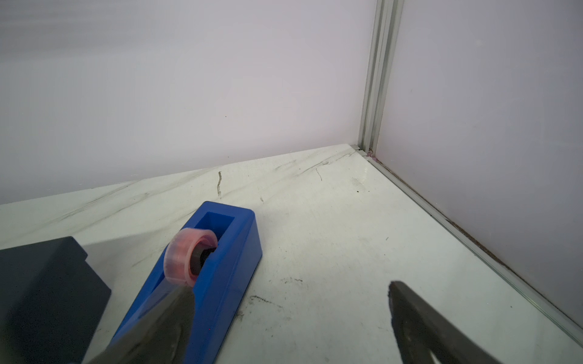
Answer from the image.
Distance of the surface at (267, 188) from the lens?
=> 337 millimeters
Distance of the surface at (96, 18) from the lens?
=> 277 millimeters
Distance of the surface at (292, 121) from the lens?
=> 422 millimeters
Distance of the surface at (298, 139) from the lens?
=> 444 millimeters
